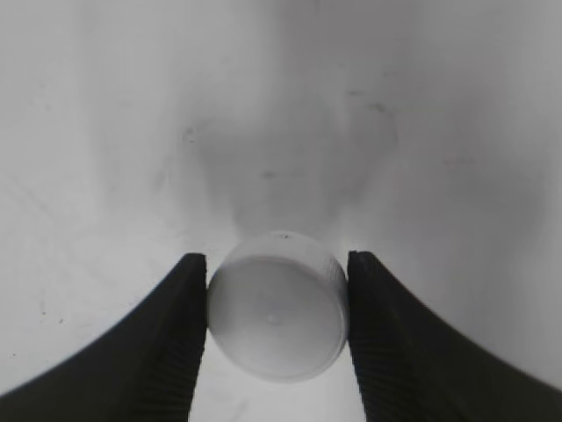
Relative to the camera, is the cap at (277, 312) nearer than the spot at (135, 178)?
yes
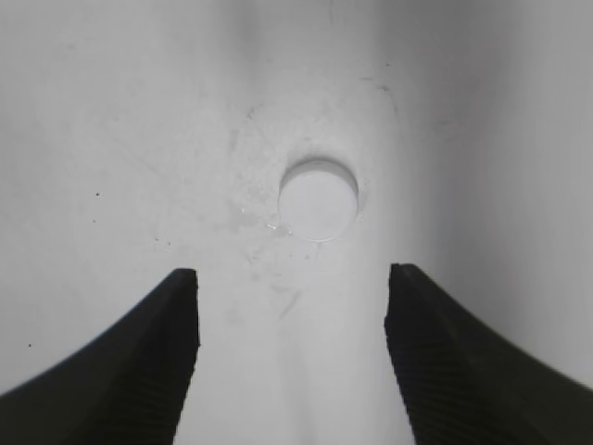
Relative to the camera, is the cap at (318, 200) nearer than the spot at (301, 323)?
yes
